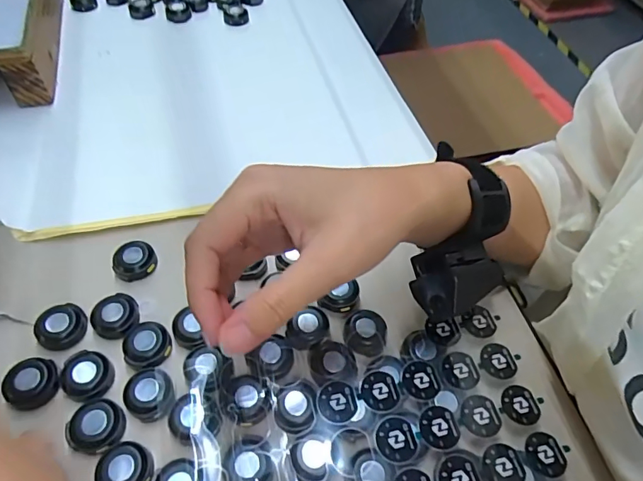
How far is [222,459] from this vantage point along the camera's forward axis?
0.257 metres

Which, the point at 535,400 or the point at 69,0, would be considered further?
the point at 69,0

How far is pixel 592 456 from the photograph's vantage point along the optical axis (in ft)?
0.873

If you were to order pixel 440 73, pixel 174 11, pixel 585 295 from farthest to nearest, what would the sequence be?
pixel 440 73 > pixel 174 11 > pixel 585 295

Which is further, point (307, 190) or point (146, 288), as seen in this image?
point (146, 288)

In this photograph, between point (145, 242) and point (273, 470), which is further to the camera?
point (145, 242)

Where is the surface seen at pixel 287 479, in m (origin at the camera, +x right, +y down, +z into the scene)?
(-0.019, 0.133, 0.254)

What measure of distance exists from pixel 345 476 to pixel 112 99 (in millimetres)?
536

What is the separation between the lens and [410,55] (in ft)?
3.134

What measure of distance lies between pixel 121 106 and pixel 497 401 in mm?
555

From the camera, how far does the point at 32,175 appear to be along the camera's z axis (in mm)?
624

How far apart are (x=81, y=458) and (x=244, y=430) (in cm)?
9.5

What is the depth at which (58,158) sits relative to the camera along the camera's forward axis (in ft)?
2.042

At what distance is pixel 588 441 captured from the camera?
27.1cm

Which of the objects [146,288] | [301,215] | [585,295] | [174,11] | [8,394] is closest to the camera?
[301,215]

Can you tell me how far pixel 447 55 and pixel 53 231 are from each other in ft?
2.734

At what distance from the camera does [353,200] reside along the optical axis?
216 millimetres

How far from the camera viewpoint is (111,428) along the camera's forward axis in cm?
26.7

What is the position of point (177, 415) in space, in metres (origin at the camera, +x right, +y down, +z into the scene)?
(-0.085, 0.104, 0.269)

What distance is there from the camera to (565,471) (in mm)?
260

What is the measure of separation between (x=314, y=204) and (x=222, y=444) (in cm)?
15.2

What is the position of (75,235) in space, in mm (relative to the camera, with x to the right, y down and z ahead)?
(-188, -4, 349)

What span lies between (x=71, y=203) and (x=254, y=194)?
56.5 cm
